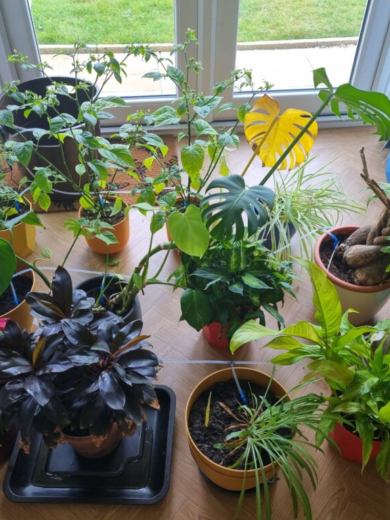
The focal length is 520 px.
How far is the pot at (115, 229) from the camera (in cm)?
177.8
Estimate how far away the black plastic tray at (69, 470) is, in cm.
131.0
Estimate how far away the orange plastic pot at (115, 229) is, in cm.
177.8
